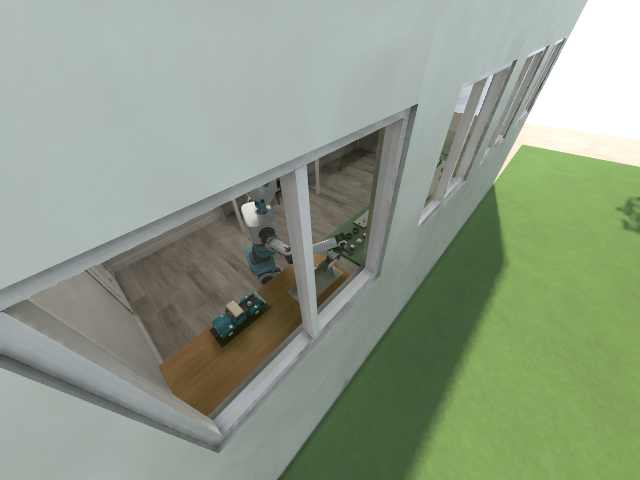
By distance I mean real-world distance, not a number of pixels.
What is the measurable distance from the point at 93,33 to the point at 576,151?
26.828 ft

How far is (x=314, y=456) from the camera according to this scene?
5.501ft

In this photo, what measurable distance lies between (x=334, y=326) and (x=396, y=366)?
56.07 inches

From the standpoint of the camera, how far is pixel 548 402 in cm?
187.0

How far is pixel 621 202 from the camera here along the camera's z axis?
3.83 metres

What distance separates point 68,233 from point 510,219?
464.1 cm

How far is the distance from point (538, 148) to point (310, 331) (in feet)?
24.21

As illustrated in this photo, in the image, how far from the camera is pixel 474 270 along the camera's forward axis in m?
2.88

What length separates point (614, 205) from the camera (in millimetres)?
3781

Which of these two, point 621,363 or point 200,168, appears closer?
point 200,168

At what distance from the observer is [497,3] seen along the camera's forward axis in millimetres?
822

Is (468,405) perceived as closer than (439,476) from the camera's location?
No

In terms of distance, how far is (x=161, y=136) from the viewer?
270 millimetres

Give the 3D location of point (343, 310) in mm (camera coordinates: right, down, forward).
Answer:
(112, 335, 1112)

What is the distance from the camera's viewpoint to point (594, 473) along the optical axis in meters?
1.57

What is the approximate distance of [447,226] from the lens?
236.7 cm

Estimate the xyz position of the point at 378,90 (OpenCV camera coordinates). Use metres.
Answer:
(0.134, -0.342, 0.535)

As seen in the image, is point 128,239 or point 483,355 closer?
point 128,239

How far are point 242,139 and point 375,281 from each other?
1053 mm

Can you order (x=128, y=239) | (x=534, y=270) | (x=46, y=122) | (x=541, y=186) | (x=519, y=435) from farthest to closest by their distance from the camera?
(x=541, y=186) > (x=534, y=270) > (x=519, y=435) > (x=128, y=239) > (x=46, y=122)

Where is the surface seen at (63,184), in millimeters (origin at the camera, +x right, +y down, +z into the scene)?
(-250, -54, 228)

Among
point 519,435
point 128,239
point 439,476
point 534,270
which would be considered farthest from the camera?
point 534,270

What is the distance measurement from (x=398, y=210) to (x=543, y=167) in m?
5.88
